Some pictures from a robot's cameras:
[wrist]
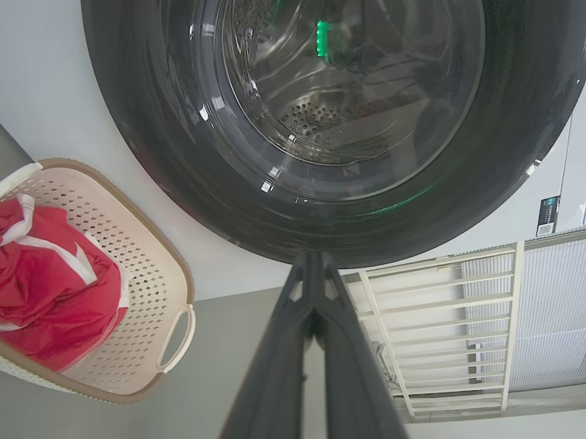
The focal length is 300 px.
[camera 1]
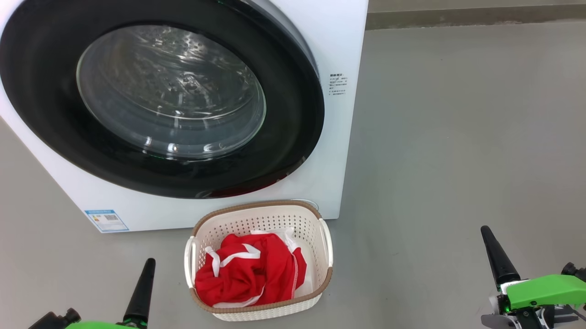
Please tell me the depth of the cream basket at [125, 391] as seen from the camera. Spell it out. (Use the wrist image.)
forty centimetres
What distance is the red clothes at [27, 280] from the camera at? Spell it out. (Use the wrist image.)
thirty-five centimetres
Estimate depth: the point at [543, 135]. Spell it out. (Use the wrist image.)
twenty-eight centimetres
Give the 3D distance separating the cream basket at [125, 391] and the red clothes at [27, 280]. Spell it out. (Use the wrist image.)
eighteen centimetres
